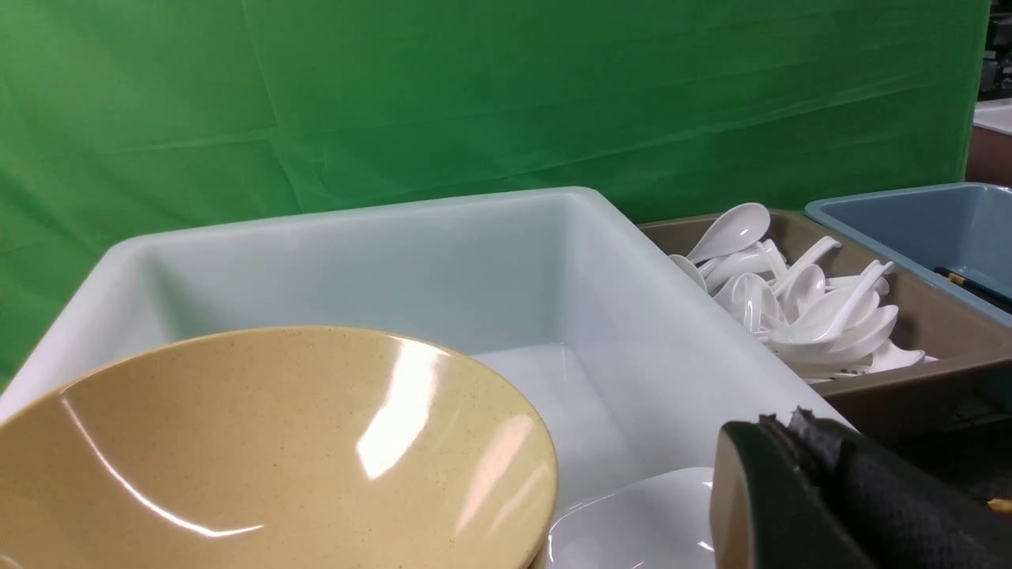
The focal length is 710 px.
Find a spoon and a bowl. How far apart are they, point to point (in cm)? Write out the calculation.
Spoon: pixel (739, 227), depth ≈ 69.2 cm
Bowl: pixel (272, 447), depth ≈ 35.8 cm
Offset across the image ≈ 36.9 cm
Depth offset = 69.2 − 35.8 = 33.4 cm
Total distance = √(offset across the image² + depth offset²) = √(36.9² + 33.4²) = 49.8 cm
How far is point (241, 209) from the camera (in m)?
0.625
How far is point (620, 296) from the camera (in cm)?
53.0
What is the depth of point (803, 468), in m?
0.099
